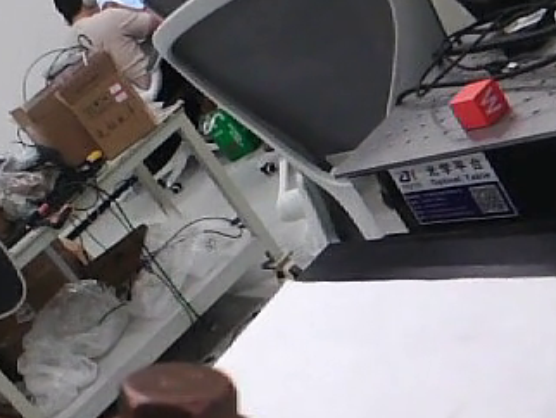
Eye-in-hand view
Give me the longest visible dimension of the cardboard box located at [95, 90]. approximately 26.8 centimeters
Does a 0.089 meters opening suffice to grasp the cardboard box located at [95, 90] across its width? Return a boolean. false
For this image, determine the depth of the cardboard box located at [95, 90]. approximately 244.6 centimeters
